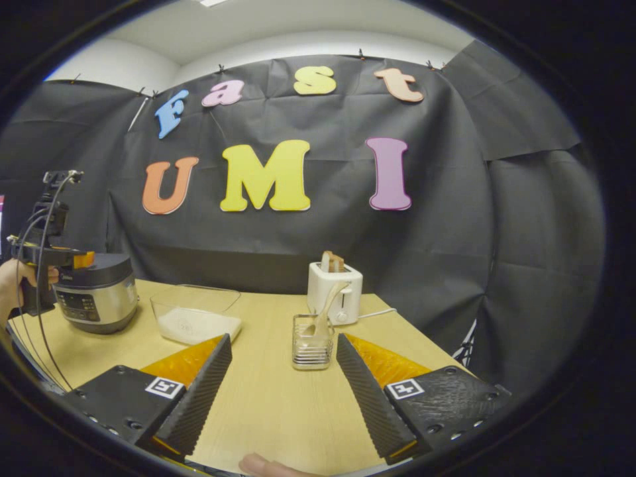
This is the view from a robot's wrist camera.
Query: Where in the image can you see the chopstick holder? Don't guess: give null if it isn't shown.
Result: (313, 342)
Query: I'm checking: the pale wooden bench near (273, 397) further than 100 mm from the camera? Reply YES or NO. Don't guess: give null if it isn't shown.
Result: YES
Query: What's the depth of point (346, 290) in this frame? Use millimetres. Tell me briefly.
Result: Estimated at 534 mm.
Query: How far back from the lens is point (269, 382)? Use millimetres. Tell me briefly.
Result: Close to 298 mm.
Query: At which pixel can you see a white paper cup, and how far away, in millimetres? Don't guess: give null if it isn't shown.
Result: null
